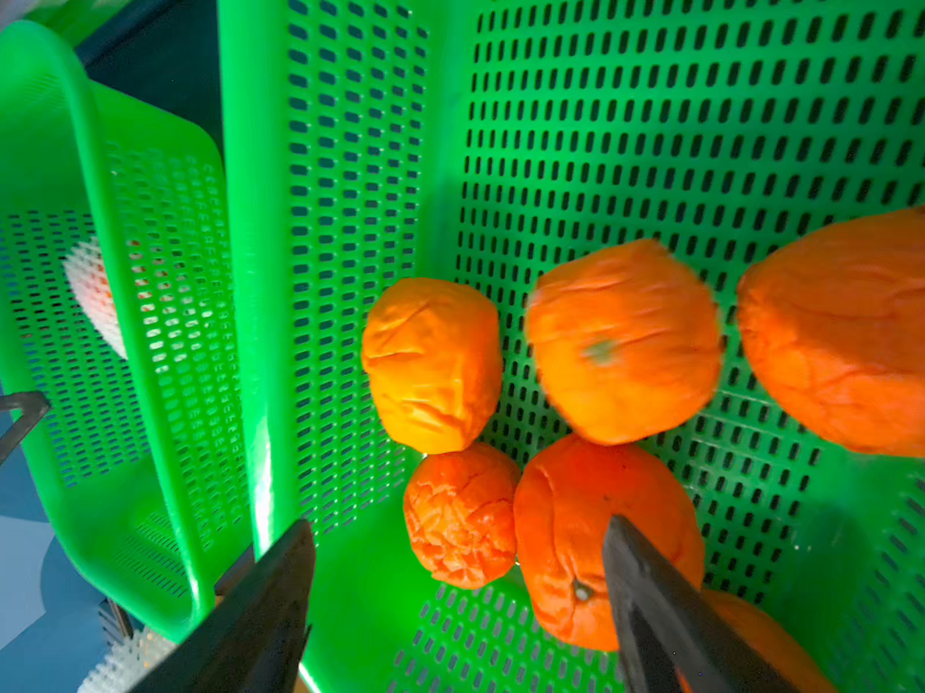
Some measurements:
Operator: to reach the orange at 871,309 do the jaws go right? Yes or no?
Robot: yes
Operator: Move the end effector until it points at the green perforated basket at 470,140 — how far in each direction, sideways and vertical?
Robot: right: 0.8 cm, then up: 7.8 cm
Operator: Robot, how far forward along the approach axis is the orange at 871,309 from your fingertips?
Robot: approx. 3.0 cm
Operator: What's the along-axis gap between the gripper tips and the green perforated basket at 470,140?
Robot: approx. 15.1 cm
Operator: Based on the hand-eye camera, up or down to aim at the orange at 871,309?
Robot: up
